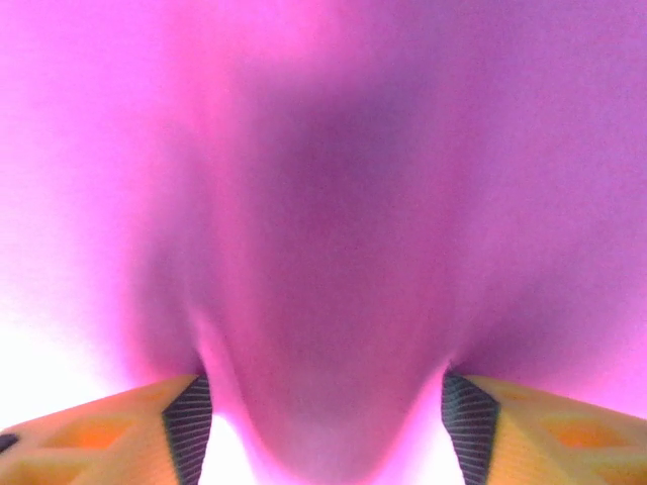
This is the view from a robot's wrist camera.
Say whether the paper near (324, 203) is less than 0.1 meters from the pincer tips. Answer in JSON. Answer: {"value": true}
